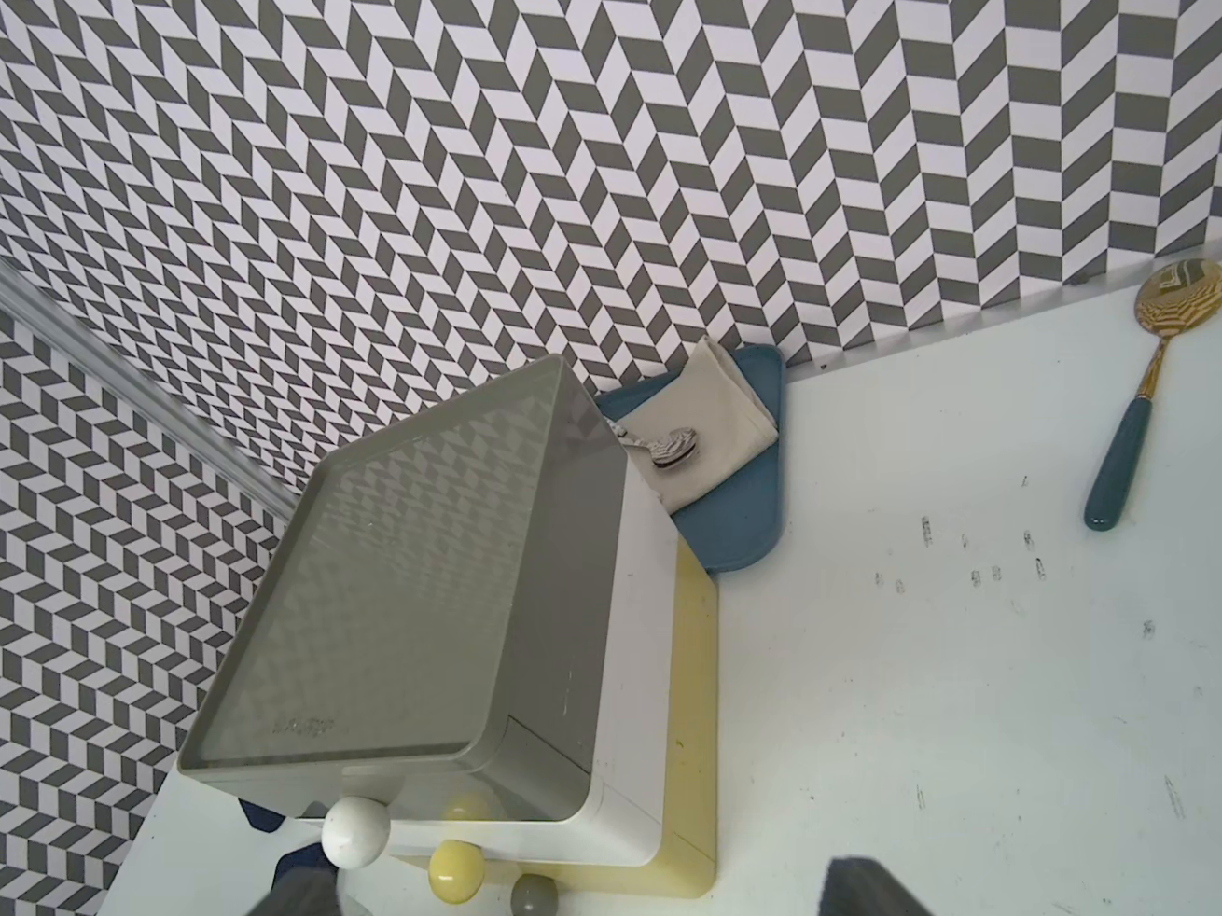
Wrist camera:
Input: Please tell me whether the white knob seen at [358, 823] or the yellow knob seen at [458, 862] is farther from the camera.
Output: The yellow knob.
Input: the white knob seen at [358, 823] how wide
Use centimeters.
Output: About 2.8 cm.
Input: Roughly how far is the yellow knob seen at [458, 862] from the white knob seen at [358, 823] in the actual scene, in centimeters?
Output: About 7.0 cm.
